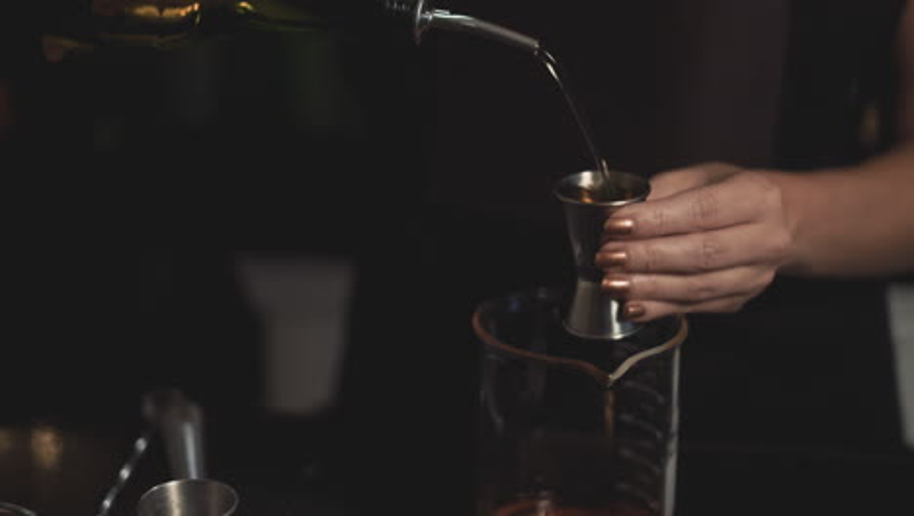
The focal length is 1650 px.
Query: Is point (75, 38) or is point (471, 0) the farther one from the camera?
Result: point (471, 0)
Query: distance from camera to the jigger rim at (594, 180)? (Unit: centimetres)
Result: approx. 74.4 cm
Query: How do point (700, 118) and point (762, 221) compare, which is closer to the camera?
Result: point (762, 221)
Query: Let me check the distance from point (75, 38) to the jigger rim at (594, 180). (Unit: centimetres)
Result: approx. 27.9 cm
